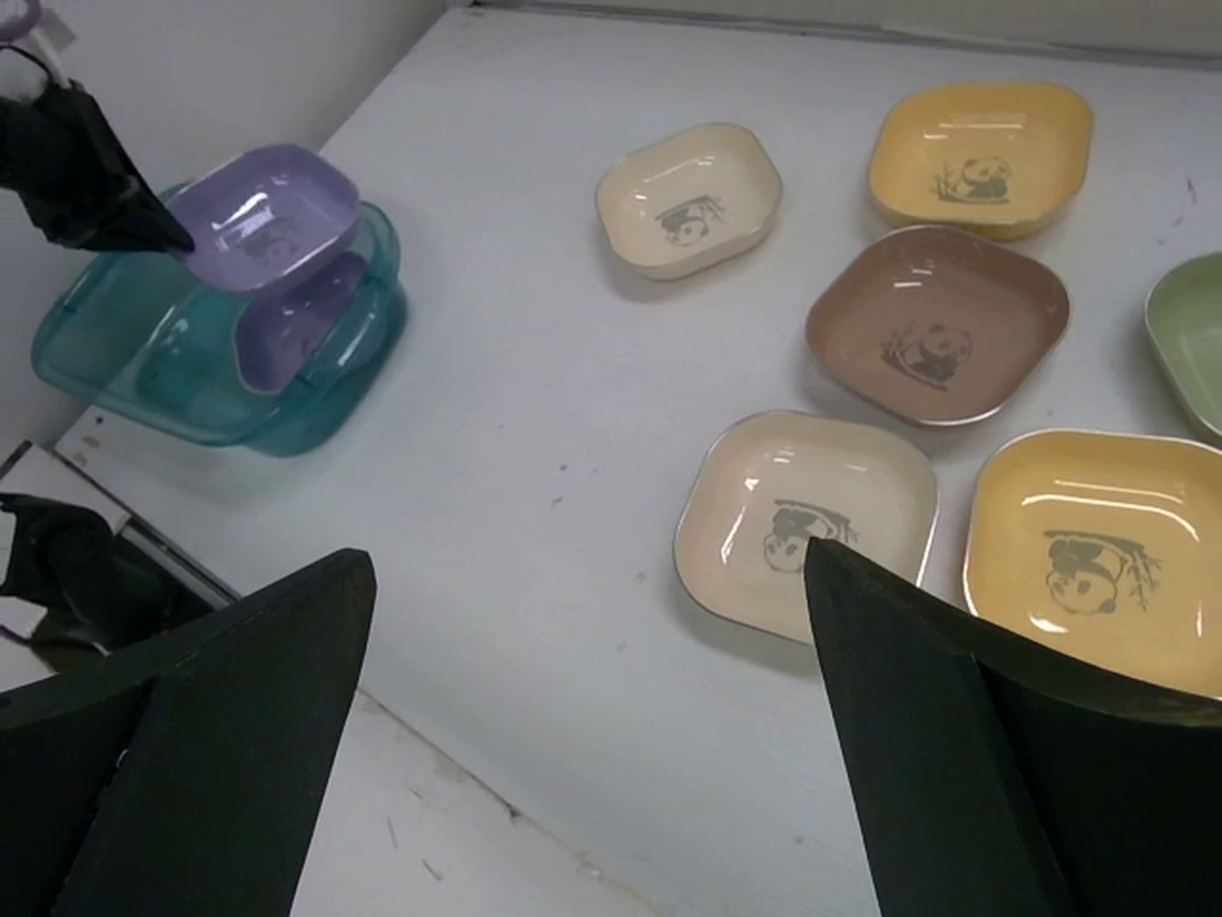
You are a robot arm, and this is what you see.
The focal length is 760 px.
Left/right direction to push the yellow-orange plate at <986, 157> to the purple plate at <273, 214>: left.
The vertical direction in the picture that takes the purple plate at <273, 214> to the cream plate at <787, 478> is down.
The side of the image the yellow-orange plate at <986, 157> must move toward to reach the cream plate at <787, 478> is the left.
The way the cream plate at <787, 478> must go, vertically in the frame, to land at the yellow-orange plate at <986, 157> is up.
